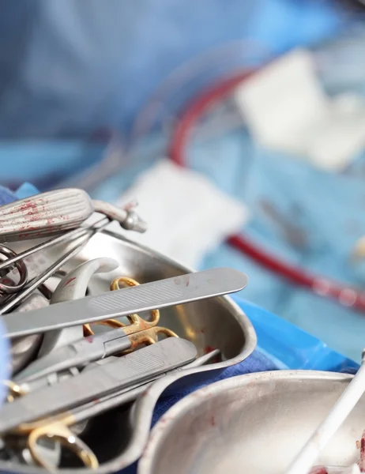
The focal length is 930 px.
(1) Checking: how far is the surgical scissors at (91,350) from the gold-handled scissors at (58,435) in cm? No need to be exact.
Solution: Around 6cm
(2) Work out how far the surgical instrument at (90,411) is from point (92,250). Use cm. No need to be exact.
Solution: Around 17cm
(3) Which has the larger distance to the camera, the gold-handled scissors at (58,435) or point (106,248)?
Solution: Point (106,248)
